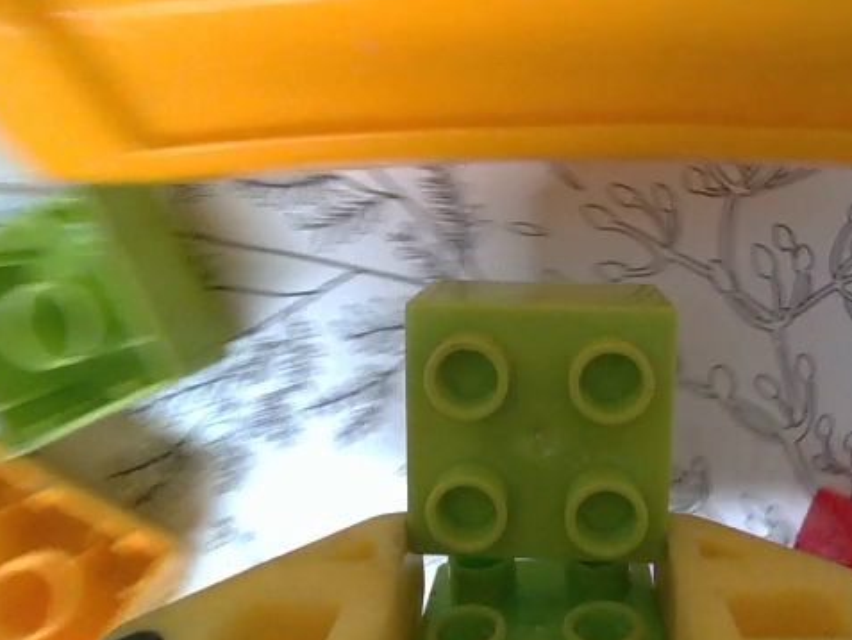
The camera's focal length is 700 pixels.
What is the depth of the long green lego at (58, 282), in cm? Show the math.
Actual size ≈ 3.1 cm
Edge pixels: (25, 215), (121, 407)
Size in pixels = √((121 - 25)² + (407 - 215)²) = 215 px
Depth = focal length · actual size / size in pixels = 700 · 3.1 / 215 = 10.1 cm
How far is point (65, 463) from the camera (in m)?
0.13
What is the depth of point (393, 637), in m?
0.07
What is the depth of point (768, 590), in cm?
7.0
